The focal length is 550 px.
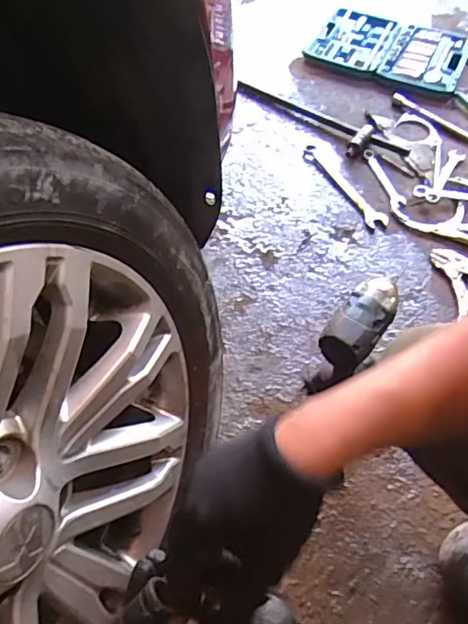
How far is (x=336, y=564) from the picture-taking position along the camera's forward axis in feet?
2.335

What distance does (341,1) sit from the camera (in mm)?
1673

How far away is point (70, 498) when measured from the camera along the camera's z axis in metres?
0.474

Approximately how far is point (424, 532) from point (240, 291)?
1.557 feet

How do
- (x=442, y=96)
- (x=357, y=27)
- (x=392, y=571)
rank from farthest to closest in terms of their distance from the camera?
(x=357, y=27), (x=442, y=96), (x=392, y=571)

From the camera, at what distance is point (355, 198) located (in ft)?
3.581

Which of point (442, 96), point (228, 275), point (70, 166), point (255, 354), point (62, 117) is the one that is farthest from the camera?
point (442, 96)

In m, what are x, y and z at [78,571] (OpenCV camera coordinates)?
(-0.129, 0.217, 0.473)

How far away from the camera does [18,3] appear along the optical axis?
38.0cm

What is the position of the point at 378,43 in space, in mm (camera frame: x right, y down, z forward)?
(368, -684, 1347)

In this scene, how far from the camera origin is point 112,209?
38.1cm

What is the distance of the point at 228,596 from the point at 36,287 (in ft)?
0.790

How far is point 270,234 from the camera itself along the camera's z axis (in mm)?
1041

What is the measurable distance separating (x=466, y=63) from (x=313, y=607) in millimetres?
1234

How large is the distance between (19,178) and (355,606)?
642 millimetres

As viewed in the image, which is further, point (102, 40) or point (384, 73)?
point (384, 73)

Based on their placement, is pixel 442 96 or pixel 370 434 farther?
pixel 442 96

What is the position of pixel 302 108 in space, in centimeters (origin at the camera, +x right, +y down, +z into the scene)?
(15.9, -47.0, 123.3)

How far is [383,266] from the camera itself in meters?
0.992

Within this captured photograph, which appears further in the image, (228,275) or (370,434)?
(228,275)

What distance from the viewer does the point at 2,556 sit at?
375 mm

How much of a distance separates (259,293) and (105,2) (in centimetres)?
63.8

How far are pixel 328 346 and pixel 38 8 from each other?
0.452m
